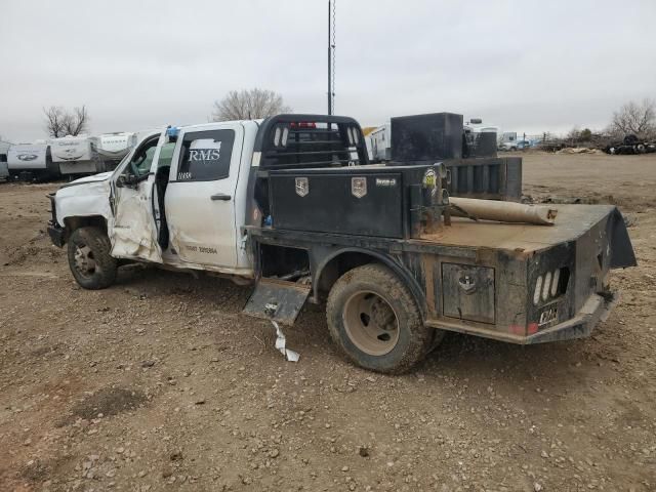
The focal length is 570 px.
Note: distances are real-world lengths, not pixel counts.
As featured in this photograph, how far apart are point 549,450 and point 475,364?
1.13m

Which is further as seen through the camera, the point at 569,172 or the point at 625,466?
the point at 569,172

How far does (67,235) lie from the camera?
23.7 feet

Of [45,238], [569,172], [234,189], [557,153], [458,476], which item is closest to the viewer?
[458,476]

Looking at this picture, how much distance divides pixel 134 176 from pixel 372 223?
3.07m

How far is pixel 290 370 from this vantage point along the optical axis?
4.40 m

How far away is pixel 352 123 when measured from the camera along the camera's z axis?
20.5ft

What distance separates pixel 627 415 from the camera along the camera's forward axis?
3.56 metres

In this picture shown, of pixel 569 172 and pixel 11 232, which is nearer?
pixel 11 232

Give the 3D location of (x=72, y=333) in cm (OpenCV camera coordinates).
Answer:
(-247, 84, 545)

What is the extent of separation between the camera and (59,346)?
512 centimetres

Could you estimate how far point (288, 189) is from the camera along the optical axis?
4.50 metres

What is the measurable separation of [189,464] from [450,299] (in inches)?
74.2

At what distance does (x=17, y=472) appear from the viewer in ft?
10.7

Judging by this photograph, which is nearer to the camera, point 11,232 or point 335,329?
point 335,329

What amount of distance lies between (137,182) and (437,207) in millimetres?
3438

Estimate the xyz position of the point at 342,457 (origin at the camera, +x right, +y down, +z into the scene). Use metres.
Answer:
(0.09, 1.23, 3.28)

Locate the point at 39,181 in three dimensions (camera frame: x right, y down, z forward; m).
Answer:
(-15.57, -3.46, 30.53)

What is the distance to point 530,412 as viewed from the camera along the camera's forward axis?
3645mm

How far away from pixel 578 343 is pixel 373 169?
2.27 meters

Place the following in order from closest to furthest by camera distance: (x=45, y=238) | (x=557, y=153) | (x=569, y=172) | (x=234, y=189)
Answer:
(x=234, y=189) → (x=45, y=238) → (x=569, y=172) → (x=557, y=153)

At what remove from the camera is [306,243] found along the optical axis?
4.55 m

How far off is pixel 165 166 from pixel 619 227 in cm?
432
